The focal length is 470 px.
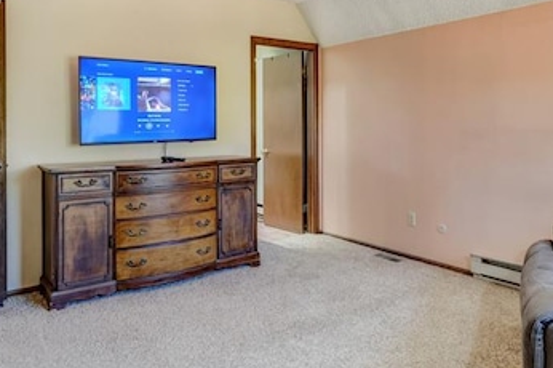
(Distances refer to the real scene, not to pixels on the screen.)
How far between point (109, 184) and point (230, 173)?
93cm

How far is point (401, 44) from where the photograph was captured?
13.4 ft

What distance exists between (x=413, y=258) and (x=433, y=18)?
2074 mm

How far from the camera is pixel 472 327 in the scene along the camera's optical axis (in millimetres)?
2811

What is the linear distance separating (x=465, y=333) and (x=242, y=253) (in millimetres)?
1851

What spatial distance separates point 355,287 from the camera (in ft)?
11.6

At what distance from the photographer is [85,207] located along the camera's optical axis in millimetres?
3245

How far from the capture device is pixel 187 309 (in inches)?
125

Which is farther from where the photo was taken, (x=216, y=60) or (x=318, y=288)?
(x=216, y=60)

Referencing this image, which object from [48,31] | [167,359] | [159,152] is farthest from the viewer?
[159,152]

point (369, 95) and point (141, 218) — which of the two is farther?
point (369, 95)

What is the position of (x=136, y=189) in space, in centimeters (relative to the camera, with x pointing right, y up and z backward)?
(-96, -2, -340)

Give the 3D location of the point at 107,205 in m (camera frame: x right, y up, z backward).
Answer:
(-1.12, -0.13, -3.32)

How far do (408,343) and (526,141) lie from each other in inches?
67.4

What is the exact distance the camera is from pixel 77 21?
354 centimetres

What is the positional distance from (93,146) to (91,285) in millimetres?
1037

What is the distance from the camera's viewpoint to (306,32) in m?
4.88

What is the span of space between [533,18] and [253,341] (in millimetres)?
2824

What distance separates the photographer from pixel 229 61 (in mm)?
4313

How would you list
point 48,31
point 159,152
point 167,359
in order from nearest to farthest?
point 167,359 → point 48,31 → point 159,152

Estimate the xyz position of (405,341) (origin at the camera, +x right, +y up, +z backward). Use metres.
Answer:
(0.71, -0.84, -2.65)

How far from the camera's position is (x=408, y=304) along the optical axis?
125 inches

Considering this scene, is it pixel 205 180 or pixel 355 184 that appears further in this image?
pixel 355 184
